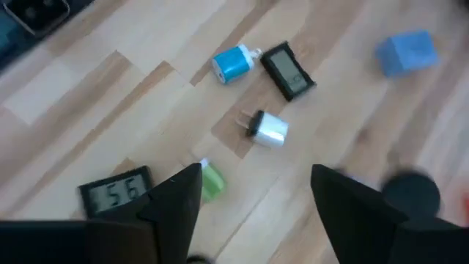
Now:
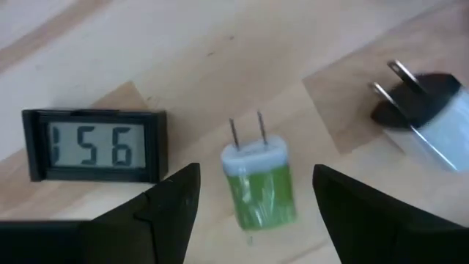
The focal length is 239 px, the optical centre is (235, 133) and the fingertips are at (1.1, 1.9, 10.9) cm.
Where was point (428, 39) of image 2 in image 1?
[255, 97]
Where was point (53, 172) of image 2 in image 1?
[95, 217]
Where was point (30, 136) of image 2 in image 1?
[81, 200]
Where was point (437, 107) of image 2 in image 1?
[259, 121]
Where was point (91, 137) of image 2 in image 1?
[114, 189]
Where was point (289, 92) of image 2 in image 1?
[204, 137]
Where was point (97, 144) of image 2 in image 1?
[118, 192]
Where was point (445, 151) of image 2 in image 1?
[272, 137]
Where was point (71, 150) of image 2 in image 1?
[104, 200]
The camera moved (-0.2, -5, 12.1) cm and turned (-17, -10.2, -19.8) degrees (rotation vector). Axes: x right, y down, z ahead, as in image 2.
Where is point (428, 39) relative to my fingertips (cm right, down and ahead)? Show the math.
Match in image 1: (255, 97)
Lens distortion: small
Without the rotation = (255, 97) rotated by (17, 10.2, 19.8) degrees = (328, 36)
Parallax in x = 328 − 428 = -100 px
Pixels from centre = 328 − 235 = 93 px
Depth = (focal length × move right − pixels from centre × move ahead) ÷ parallax = (239 × (-0.2) − 93 × 12.1) ÷ (-100) = (-47.8 − 1125.3) ÷ (-100) = -1173.1 ÷ (-100) = 11.7 cm
Right of the camera ≈ 9.6 cm
Down from the camera ≈ -4.7 cm
Offset = (right, down, depth) − fingertips = (9.6, -4.7, 11.7) − (1.1, 1.9, 10.9) = (8.5, -6.6, 0.8) cm
Would closing now pinch that exact spot? no
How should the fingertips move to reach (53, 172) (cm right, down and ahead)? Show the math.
Match in image 1: (95, 217)
Lens distortion: small
Without the rotation = (95, 217) rotated by (17, 10.2, 19.8) degrees = (144, 101)
Parallax in x = 144 − 53 = 91 px
Pixels from centre = 144 − 235 = -91 px
Depth = (focal length × move right − pixels from centre × move ahead) ÷ parallax = (239 × (-0.2) − (-91) × 12.1) ÷ 91 = (-47.8 − (-1101.1)) ÷ 91 = 1053.3 ÷ 91 = 11.6 cm
Right of the camera = (x − centre x) × depth ÷ focal length = (53 − 235) × 11.6 ÷ 239 = -8.8 cm
Down from the camera = (y − centre y) × depth ÷ focal length = (172 − 133) × 11.6 ÷ 239 = 1.9 cm
Offset = (right, down, depth) − fingertips = (-8.8, 1.9, 11.6) − (1.1, 1.9, 10.9) = (-9.9, 0.0, 0.7) cm
Would closing now pinch that exact spot? no
